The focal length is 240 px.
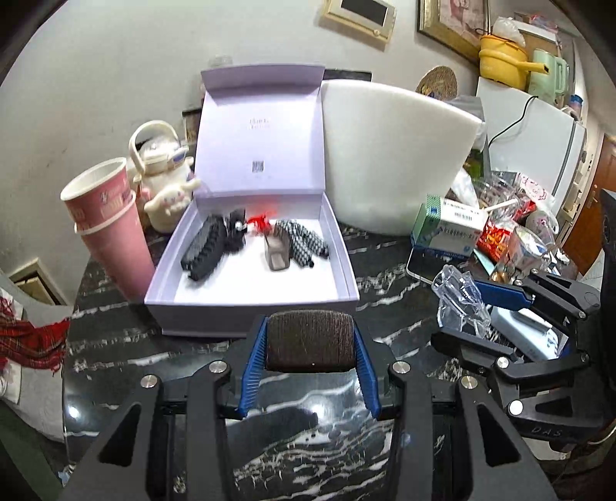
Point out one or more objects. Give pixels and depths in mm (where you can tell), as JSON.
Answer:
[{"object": "brown hair clip", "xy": [310, 343], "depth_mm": 93}, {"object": "black marble table", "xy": [116, 347], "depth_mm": 208}, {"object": "open lilac box", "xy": [254, 312]}]

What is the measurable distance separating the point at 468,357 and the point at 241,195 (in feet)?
1.21

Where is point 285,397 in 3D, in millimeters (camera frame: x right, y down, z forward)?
(-21, 132, 200)

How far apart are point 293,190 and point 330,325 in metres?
0.31

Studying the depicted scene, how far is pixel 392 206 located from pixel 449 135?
15.5cm

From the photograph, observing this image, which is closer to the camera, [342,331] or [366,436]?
[342,331]

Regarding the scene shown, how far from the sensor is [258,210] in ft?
1.28

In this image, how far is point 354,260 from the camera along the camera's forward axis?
350 millimetres

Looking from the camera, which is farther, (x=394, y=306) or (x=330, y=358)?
(x=394, y=306)

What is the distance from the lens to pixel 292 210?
15.63 inches

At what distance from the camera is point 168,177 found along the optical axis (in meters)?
0.30

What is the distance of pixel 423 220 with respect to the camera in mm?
344

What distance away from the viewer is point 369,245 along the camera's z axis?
379 millimetres

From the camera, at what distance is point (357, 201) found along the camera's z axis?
384 millimetres

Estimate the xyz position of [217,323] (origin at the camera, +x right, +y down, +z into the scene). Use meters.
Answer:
(-0.093, 0.066, 0.228)

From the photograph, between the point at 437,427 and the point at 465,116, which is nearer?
the point at 437,427

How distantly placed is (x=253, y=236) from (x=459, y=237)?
34.6 cm

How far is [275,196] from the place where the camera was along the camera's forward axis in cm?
37.6
